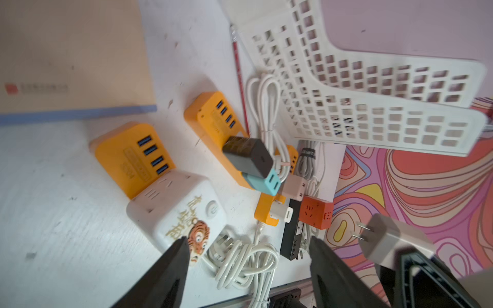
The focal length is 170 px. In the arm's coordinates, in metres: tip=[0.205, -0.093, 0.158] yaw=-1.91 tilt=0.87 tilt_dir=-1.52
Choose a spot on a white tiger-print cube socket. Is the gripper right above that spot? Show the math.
White tiger-print cube socket: pixel (176, 211)
Going straight down, the gripper lands at: (188, 209)
Gap right in the picture ≈ -0.009 m
Gap up in the picture ≈ 0.002 m
Picture right, in the arm's axes = (cos(yaw), sin(yaw)) = (cos(-1.91), sin(-1.91)) = (-0.333, -0.943)
Picture up, in the arm's axes = (-sin(yaw), cos(yaw)) = (0.943, -0.333)
Move = gap right × picture right + gap up × picture up = -0.009 × (-0.333, -0.943) + 0.002 × (0.943, -0.333) = (0.005, 0.008) m
Target = tip + move = (0.205, -0.093) + (0.005, 0.008) = (0.210, -0.085) m
Distance to move = √(0.005² + 0.008²) = 0.009 m
Lined up (within 0.02 m)? 0.009 < 0.02, so yes
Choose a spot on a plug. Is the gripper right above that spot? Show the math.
Plug: pixel (387, 238)
Going straight down, the gripper lands at: (188, 209)
Gap right in the picture ≈ 0.133 m
Gap up in the picture ≈ -0.036 m
Picture right, in the arm's axes = (cos(yaw), sin(yaw)) = (cos(-1.91), sin(-1.91)) = (-0.333, -0.943)
Picture up, in the arm's axes = (-sin(yaw), cos(yaw)) = (0.943, -0.333)
Move = gap right × picture right + gap up × picture up = 0.133 × (-0.333, -0.943) + (-0.036) × (0.943, -0.333) = (-0.078, -0.113) m
Target = tip + move = (0.205, -0.093) + (-0.078, -0.113) = (0.127, -0.206) m
Distance to move = √((-0.078)² + (-0.113)²) = 0.137 m
Lined up (within 0.02 m)? 0.137 ≥ 0.02, so no
